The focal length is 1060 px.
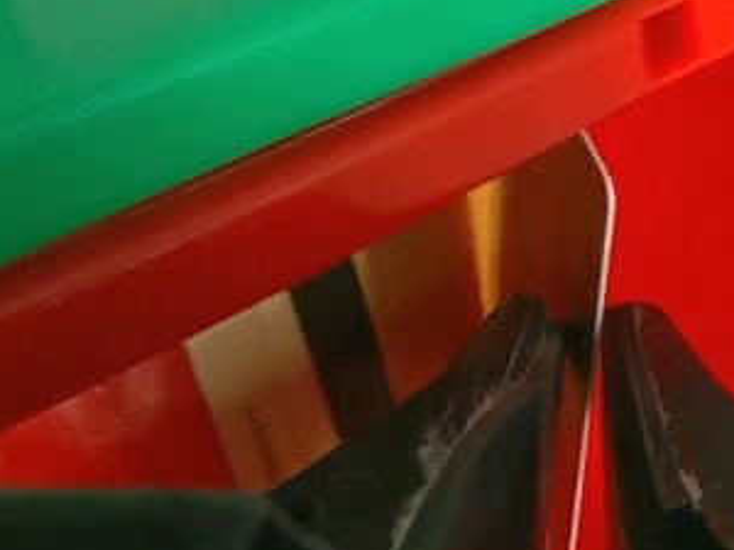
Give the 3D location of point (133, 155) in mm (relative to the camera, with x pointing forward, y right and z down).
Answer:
(84, -17, -9)

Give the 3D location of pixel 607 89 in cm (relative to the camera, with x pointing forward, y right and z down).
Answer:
(10.2, 2.4, -1.9)

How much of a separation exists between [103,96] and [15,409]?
2.4 centimetres

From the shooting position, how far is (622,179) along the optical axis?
0.15m

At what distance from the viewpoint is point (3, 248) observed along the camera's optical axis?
83 millimetres

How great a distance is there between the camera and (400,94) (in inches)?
3.73

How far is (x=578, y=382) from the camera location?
0.425 ft

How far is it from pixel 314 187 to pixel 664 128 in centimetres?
7.0

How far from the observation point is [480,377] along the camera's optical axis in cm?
10.8

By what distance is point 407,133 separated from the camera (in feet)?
0.30

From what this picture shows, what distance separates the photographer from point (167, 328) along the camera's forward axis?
9.0 cm

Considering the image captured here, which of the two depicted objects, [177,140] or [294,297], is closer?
[177,140]

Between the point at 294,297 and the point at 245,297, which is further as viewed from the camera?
the point at 294,297

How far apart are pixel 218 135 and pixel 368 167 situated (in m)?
0.01

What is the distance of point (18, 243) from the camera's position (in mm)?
83

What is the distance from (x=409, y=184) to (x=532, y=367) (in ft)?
0.10

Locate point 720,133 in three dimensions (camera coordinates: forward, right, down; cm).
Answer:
(13.5, 4.7, -1.9)

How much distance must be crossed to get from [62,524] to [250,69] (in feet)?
0.18

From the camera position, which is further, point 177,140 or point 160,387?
point 160,387

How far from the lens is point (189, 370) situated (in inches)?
7.24
